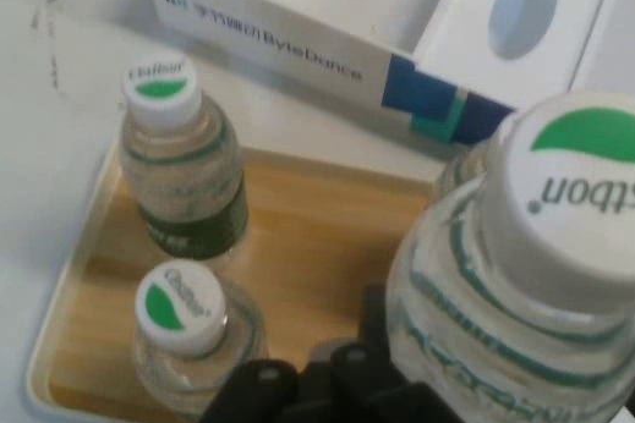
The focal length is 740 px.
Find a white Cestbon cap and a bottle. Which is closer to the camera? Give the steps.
White Cestbon cap: at (180, 300), depth ≈ 27.6 cm
Bottle: at (180, 154), depth ≈ 34.3 cm
Depths: 27.6 < 34.3
Closer to the camera: white Cestbon cap
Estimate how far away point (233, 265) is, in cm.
47.7
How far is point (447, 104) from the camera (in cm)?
49.2
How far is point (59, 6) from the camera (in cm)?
55.9
